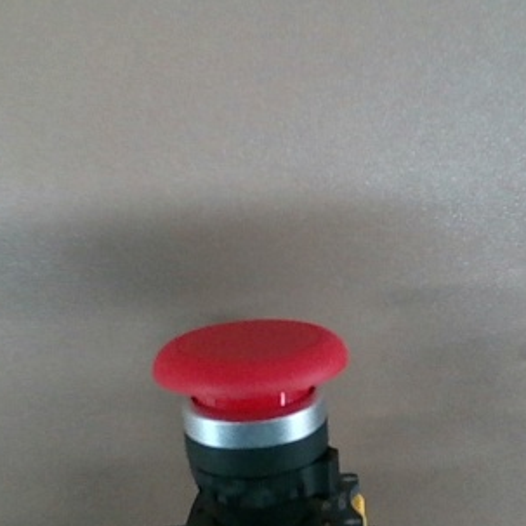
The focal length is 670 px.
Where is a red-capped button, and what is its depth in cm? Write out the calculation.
Position in the image: (252, 368)
Edge pixels: (153, 369), (342, 369)
Span in the image = 342 - 153 = 189 px
Real span ~ 3.9 cm
Depth = focal length * real span / span in the image = 670 * 3.9 / 189 = 13.8 cm
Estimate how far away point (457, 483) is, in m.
0.204
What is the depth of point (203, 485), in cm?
13.8
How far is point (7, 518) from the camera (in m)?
0.215
